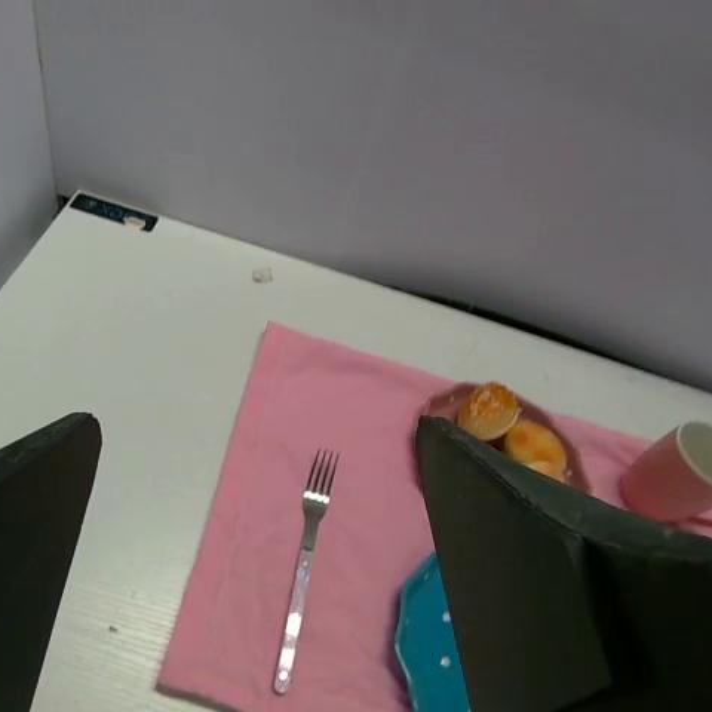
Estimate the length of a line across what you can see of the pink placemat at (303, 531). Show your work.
Real size ≈ 19.5 cm
Edges: (214, 505), (417, 566)
Apparent size = √((417 - 214)² + (566 - 505)²) = 212 px
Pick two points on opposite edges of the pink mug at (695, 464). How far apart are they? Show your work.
Real size ≈ 10.1 cm
Edges: (689, 520), (700, 423)
Apparent size = √((700 - 689)² + (520 - 423)²) = 98 px
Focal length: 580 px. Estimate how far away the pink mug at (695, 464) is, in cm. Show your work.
Depth = focal length × real size / apparent size = 580 × 10.1 / 98 = 59.8 cm
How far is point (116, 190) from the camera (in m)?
0.76
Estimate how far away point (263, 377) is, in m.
0.63
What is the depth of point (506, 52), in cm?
54.6
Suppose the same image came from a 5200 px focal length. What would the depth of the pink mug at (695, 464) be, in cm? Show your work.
Depth = focal length × real size / apparent size = 5200 × 10.1 / 98 = 535.9 cm
